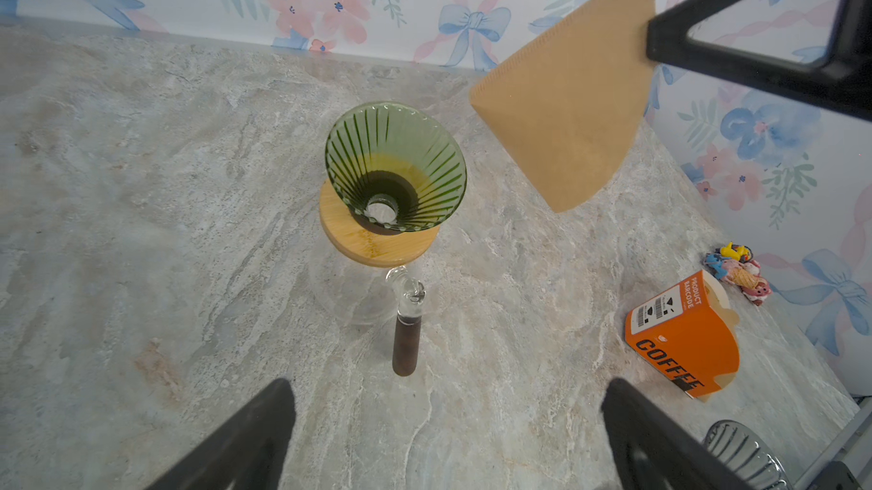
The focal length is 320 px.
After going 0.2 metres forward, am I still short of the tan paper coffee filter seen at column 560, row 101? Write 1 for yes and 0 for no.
0
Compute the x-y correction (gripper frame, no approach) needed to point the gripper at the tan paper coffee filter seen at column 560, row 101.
5.9 centimetres right / 5.9 centimetres up.
